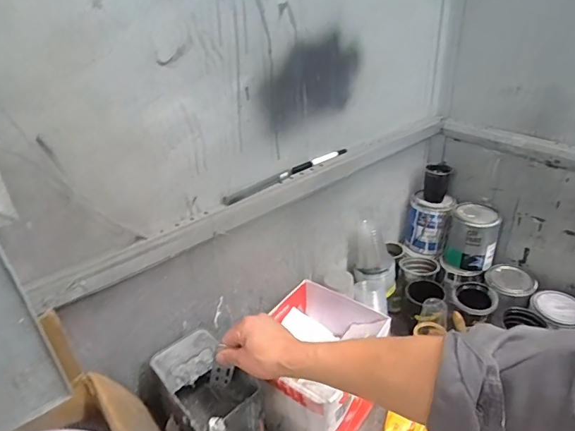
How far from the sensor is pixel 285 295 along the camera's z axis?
89.5cm

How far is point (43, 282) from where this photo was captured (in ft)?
1.737

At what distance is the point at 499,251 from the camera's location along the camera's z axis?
1.042 m

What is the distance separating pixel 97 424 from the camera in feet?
1.986

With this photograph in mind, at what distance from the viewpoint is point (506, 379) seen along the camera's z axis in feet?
1.083

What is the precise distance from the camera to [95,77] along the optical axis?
1.694 feet

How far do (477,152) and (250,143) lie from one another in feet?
1.909

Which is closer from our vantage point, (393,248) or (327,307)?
(327,307)

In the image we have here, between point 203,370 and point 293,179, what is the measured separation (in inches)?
13.80

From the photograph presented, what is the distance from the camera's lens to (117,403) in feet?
1.939

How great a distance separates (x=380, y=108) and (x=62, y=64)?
1.059m

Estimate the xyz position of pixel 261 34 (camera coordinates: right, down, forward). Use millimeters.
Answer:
(-40, -275, 643)

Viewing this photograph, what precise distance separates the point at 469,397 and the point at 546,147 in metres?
0.715

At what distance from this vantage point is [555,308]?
2.996 feet

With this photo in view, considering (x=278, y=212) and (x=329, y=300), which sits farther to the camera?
(x=329, y=300)

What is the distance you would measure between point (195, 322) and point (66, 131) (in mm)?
391

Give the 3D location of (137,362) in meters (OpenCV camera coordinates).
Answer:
(-0.243, 0.239, 0.696)

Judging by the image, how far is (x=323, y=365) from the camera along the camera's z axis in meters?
0.462

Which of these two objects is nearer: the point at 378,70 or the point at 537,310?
the point at 537,310

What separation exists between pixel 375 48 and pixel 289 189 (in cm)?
63.3

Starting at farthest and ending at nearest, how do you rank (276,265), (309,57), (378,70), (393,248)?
(378,70) → (393,248) → (276,265) → (309,57)

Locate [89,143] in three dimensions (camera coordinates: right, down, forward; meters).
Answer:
(-0.246, -0.089, 0.531)

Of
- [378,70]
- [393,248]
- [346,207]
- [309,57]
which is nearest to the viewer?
[309,57]
